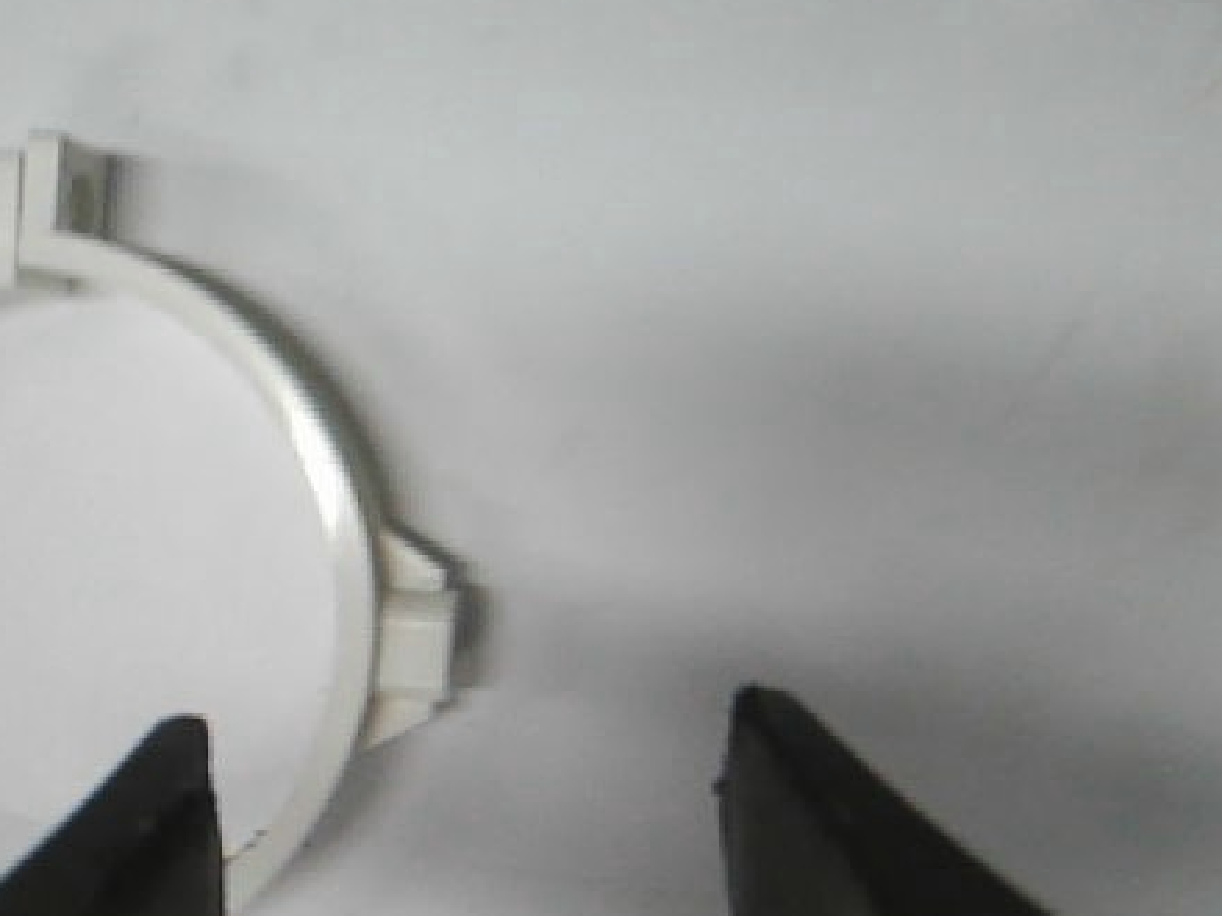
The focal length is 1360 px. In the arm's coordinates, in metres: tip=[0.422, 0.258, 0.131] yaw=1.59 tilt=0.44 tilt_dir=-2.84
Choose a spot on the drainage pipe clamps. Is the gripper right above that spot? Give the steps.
Drainage pipe clamps: at (31, 609)
Going straight down, the gripper lands at: (580, 669)
Offset right in the picture: about -0.092 m
Offset up in the picture: about 0.012 m
Picture right, in the arm's axes = (cos(yaw), sin(yaw)) = (cos(1.59), sin(1.59)) = (-0.019, 1.000)
Picture up, in the arm's axes = (-sin(yaw), cos(yaw)) = (-1.000, -0.019)
Move = offset right * picture right + offset up * picture up = -0.092 * (-0.019, 1.000) + 0.012 * (-1.000, -0.019) = (-0.010, -0.092) m
Goal = tip + move = (0.422, 0.258) + (-0.010, -0.092) = (0.412, 0.166) m
Distance to move = sqrt((-0.010)^2 + (-0.092)^2) = 0.093 m
Lined up (within 0.02 m)? 0.093 >= 0.02, so no
